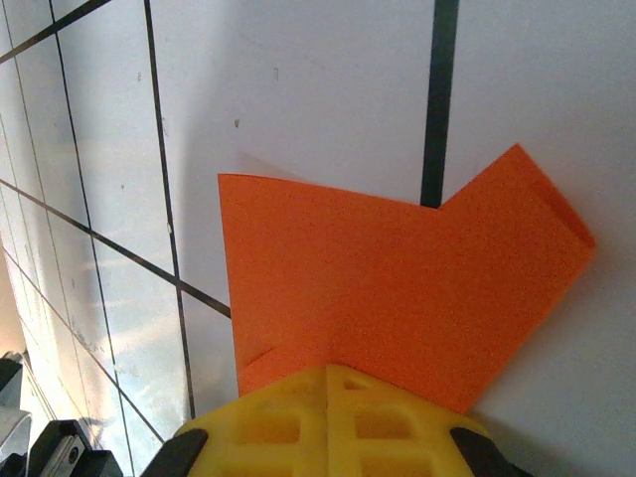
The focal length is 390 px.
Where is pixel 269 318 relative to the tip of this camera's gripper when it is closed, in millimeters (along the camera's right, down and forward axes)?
(-15, -15, 10)

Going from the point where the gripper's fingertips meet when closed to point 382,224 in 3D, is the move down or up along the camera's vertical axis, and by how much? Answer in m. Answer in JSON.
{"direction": "up", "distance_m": 0.038}

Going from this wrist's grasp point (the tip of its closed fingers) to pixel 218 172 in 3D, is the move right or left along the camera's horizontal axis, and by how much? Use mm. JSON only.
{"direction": "left", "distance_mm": 30}

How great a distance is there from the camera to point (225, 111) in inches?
4.03

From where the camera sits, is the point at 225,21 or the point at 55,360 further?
the point at 55,360

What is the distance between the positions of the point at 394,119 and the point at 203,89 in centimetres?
6.3

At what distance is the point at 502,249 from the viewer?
2.30 inches

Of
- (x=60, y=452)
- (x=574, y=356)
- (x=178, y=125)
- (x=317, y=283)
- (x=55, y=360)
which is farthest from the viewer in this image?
(x=55, y=360)

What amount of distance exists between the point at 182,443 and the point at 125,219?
13.4 cm

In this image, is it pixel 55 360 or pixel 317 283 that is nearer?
pixel 317 283

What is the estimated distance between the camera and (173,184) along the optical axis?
132 millimetres

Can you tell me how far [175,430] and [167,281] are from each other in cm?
8.1

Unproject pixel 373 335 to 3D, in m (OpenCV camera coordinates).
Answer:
(0.011, 0.019, 0.079)

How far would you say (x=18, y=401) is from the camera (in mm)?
104

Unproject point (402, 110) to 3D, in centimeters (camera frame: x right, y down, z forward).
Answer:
(1.5, -2.2, 6.7)

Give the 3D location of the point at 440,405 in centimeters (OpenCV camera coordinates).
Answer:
(2.2, 2.9, 7.0)

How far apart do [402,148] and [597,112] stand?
1.11 inches

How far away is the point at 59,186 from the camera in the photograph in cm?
24.0

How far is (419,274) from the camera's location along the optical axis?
0.225 ft

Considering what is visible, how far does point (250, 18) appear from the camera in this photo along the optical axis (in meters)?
0.088

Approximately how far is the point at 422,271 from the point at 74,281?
273 mm

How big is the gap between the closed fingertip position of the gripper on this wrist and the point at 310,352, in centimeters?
0.9

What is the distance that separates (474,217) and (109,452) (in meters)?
0.185

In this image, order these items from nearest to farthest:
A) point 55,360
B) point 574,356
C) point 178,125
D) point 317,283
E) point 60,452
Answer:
point 574,356
point 317,283
point 178,125
point 60,452
point 55,360

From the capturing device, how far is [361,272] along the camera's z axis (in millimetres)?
78

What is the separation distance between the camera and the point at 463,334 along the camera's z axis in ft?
0.215

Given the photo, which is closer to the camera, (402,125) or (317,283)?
(402,125)
